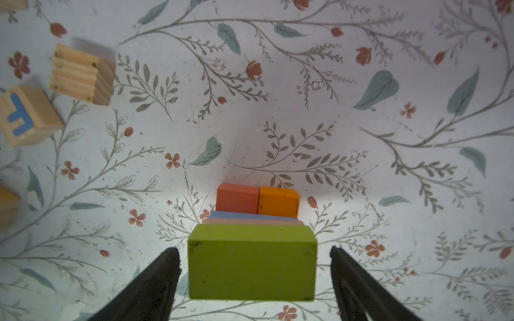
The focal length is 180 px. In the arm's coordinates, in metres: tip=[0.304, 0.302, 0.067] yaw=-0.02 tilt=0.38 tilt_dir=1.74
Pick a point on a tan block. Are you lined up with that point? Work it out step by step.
Tan block: pixel (83, 74)
Going straight down, the gripper lands at: (253, 258)
Offset right in the image ≈ -0.116 m
Offset up in the image ≈ 0.100 m
Image right, in the arm's axes = (cos(yaw), sin(yaw)) = (cos(-0.02), sin(-0.02)) = (1.000, -0.020)
Image up, in the arm's axes = (-sin(yaw), cos(yaw)) = (0.020, 1.000)
Move = offset right · image right + offset up · image up = -0.116 · (1.000, -0.020) + 0.100 · (0.020, 1.000) = (-0.114, 0.102) m
New position = tip + move = (0.304, 0.302) + (-0.114, 0.102) = (0.190, 0.404) m
Distance to move = √((-0.114)² + 0.102²) = 0.153 m
Lined up (within 0.02 m)? 0.153 ≥ 0.02, so no
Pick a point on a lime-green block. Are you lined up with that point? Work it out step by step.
Lime-green block: pixel (249, 262)
Going straight down, the gripper lands at: (253, 258)
Offset right in the image ≈ -0.001 m
Offset up in the image ≈ 0.006 m, after correcting for the viewing angle (in raw pixels, the point is below the landing spot)
Image right, in the arm's axes = (cos(yaw), sin(yaw)) = (cos(-0.02), sin(-0.02)) = (1.000, -0.020)
Image up, in the arm's axes = (-sin(yaw), cos(yaw)) = (0.020, 1.000)
Move = offset right · image right + offset up · image up = -0.001 · (1.000, -0.020) + 0.006 · (0.020, 1.000) = (-0.001, 0.006) m
New position = tip + move = (0.304, 0.302) + (-0.001, 0.006) = (0.303, 0.308) m
Distance to move = √((-0.001)² + 0.006²) = 0.006 m
Lined up (within 0.02 m)? 0.006 < 0.02, so yes
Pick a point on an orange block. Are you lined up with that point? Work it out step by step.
Orange block: pixel (279, 201)
Going straight down, the gripper lands at: (253, 258)
Offset right in the image ≈ 0.016 m
Offset up in the image ≈ 0.018 m
Image right, in the arm's axes = (cos(yaw), sin(yaw)) = (cos(-0.02), sin(-0.02)) = (1.000, -0.020)
Image up, in the arm's axes = (-sin(yaw), cos(yaw)) = (0.020, 1.000)
Move = offset right · image right + offset up · image up = 0.016 · (1.000, -0.020) + 0.018 · (0.020, 1.000) = (0.016, 0.018) m
New position = tip + move = (0.304, 0.302) + (0.016, 0.018) = (0.320, 0.320) m
Distance to move = √(0.016² + 0.018²) = 0.024 m
Lined up (within 0.02 m)? 0.024 ≥ 0.02, so no
